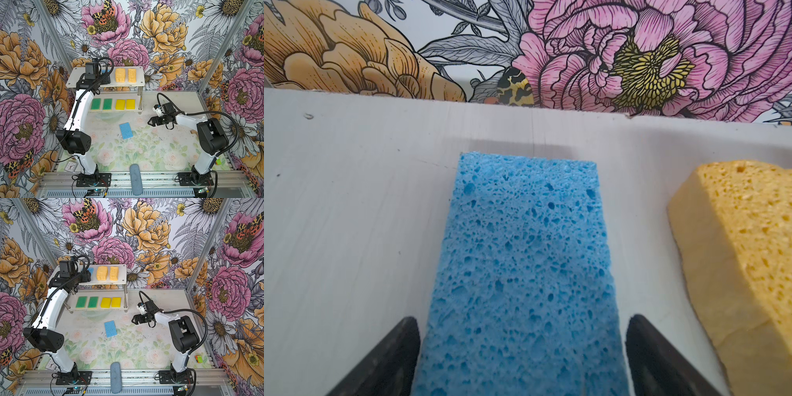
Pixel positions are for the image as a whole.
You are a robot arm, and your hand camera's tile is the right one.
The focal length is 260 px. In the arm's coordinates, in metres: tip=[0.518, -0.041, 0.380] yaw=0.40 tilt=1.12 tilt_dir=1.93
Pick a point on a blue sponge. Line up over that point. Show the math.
Blue sponge: pixel (524, 281)
Spot straight below the gripper: (521, 337)
Gap right in the picture ≈ 0.001 m
Gap up in the picture ≈ 0.019 m
Picture right, in the arm's axes = (cos(yaw), sin(yaw)) = (cos(0.40), sin(0.40)) = (0.921, 0.389)
Picture up, in the arm's axes = (-sin(yaw), cos(yaw)) = (-0.389, 0.921)
Move = gap right × picture right + gap up × picture up = 0.001 × (0.921, 0.389) + 0.019 × (-0.389, 0.921) = (-0.006, 0.018) m
Target = tip + move = (0.518, -0.041) + (-0.006, 0.018) = (0.512, -0.023) m
Distance to move = √((-0.006)² + 0.018²) = 0.019 m
Lined up to begin with (within 0.02 m)? 0.019 < 0.02, so yes
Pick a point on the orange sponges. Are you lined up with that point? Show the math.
Orange sponges: pixel (760, 281)
Spot straight below the gripper: (521, 337)
Gap right in the picture ≈ 0.087 m
Gap up in the picture ≈ 0.014 m
Picture right, in the arm's axes = (cos(yaw), sin(yaw)) = (cos(0.40), sin(0.40)) = (0.921, 0.389)
Picture up, in the arm's axes = (-sin(yaw), cos(yaw)) = (-0.389, 0.921)
Move = gap right × picture right + gap up × picture up = 0.087 × (0.921, 0.389) + 0.014 × (-0.389, 0.921) = (0.075, 0.047) m
Target = tip + move = (0.518, -0.041) + (0.075, 0.047) = (0.593, 0.006) m
Distance to move = √(0.075² + 0.047²) = 0.089 m
Lined up (within 0.02 m)? 0.089 ≥ 0.02, so no
